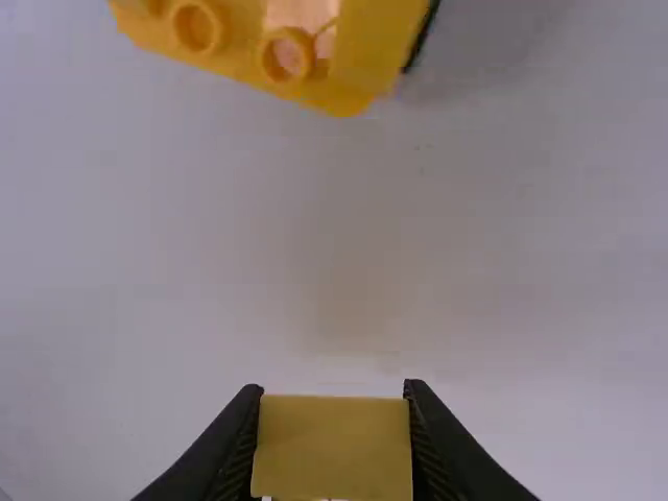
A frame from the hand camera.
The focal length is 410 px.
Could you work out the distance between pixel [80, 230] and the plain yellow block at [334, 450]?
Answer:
Approx. 10.5 cm.
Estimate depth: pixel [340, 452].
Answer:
Approx. 8.4 cm.
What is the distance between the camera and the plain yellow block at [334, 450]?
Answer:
Approx. 8.4 cm.
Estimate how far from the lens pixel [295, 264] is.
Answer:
Approx. 12.6 cm.
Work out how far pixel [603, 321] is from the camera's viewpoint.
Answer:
Approx. 12.3 cm.
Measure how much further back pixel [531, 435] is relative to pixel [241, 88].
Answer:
Approx. 6.6 cm.
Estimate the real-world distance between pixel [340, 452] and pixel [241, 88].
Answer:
Approx. 8.4 cm.
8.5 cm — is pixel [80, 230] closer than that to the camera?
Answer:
No.
